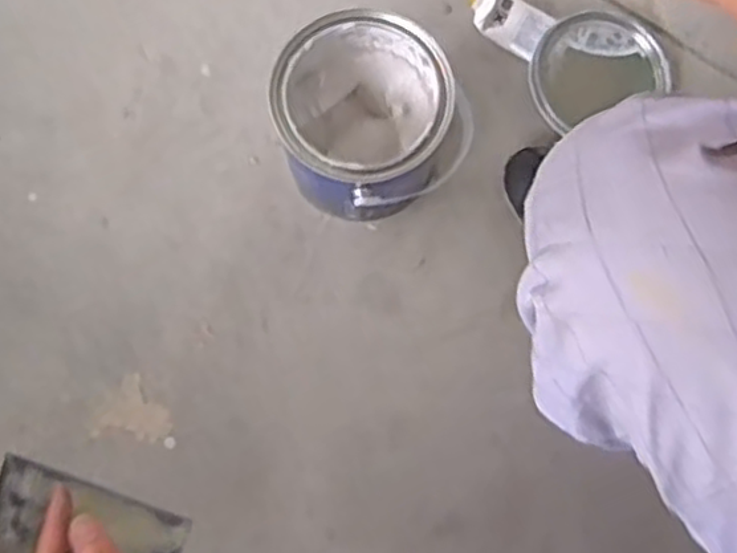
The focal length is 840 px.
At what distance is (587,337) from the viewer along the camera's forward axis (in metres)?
0.346

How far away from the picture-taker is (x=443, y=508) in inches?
30.02

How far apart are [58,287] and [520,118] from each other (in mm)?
469

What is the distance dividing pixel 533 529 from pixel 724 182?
1.658 ft

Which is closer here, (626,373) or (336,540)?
(626,373)

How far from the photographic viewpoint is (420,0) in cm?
83.8

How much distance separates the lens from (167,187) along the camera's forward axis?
0.801 meters

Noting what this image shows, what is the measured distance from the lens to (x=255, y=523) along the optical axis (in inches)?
29.71

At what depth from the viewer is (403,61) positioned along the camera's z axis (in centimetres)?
74.2

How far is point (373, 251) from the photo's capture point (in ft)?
2.627

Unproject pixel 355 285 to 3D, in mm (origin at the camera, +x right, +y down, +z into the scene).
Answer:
(-12, 5, 796)

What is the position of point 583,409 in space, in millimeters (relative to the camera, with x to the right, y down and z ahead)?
(96, 57, 392)

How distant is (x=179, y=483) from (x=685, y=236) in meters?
0.566

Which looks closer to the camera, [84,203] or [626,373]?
[626,373]

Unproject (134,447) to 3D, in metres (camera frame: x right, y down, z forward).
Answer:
(-0.206, 0.146, 0.770)

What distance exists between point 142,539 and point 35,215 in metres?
0.371

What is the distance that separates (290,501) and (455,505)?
0.141m

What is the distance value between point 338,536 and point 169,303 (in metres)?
0.251

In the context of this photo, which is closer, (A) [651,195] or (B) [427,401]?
(A) [651,195]

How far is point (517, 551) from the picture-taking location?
76.1cm

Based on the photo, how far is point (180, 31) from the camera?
819mm
